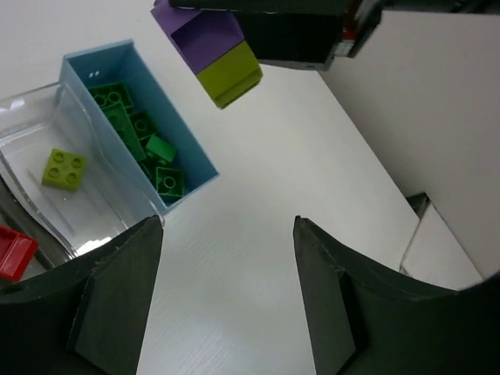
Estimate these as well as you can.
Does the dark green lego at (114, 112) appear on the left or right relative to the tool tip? left
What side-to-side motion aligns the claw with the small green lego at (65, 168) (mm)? left by 160 mm
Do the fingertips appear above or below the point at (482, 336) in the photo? above
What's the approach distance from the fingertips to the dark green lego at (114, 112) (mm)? 205 mm
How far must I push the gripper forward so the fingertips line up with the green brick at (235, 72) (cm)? 7.8 cm
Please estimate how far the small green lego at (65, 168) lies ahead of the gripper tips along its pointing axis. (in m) 0.138 m
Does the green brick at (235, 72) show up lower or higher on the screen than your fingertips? higher
